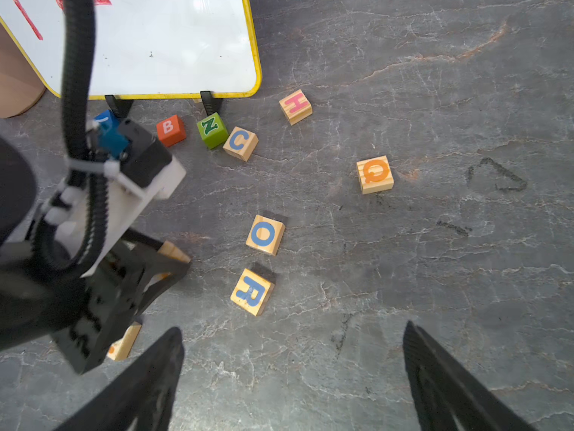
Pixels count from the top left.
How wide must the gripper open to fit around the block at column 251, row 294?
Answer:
0.032 metres.
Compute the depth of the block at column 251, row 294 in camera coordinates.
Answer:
0.232 metres.
